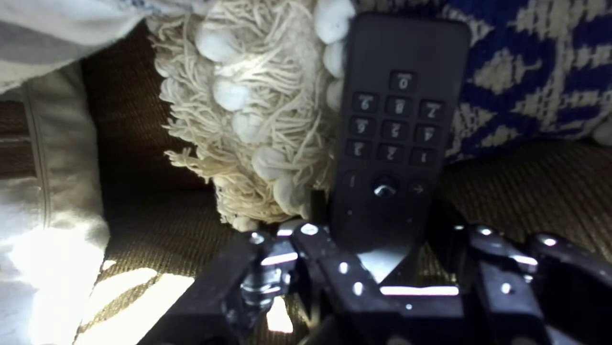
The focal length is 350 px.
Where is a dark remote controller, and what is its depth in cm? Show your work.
Location: (407, 58)
Edges: (338, 143), (444, 154)
Apparent size = sqrt((444 - 338)^2 + (154 - 143)^2) = 107 px
Actual size ≈ 4.1 cm
Distance from the camera = focal length * actual size / apparent size = 350 * 4.1 / 107 = 13.4 cm
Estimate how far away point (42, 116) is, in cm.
20.5
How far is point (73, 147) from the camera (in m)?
0.222
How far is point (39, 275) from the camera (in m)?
0.187
